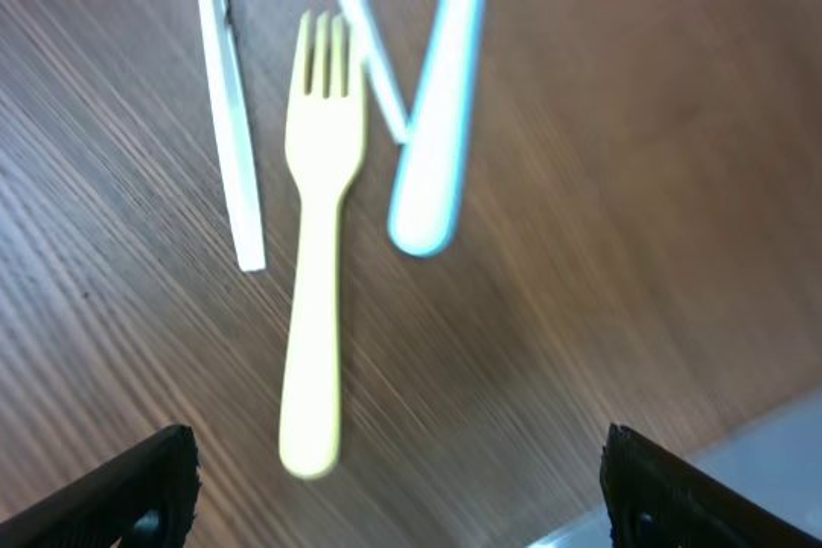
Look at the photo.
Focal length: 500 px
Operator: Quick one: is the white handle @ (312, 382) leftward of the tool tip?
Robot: Yes
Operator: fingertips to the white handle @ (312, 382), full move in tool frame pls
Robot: The hand-frame displacement from the fingertips to the white handle @ (312, 382) is 1.3 in left, 1.6 in down and 2.8 in forward.
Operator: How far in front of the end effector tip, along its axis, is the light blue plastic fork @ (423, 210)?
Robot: The light blue plastic fork @ (423, 210) is 3.8 in ahead.
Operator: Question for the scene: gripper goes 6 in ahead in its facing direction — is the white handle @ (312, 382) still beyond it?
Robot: No
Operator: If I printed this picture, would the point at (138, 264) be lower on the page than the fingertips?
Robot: No.
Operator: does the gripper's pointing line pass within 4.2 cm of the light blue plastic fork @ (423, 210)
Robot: Yes
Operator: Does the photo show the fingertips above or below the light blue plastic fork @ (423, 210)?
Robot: The fingertips appear below the light blue plastic fork @ (423, 210) in the photo.
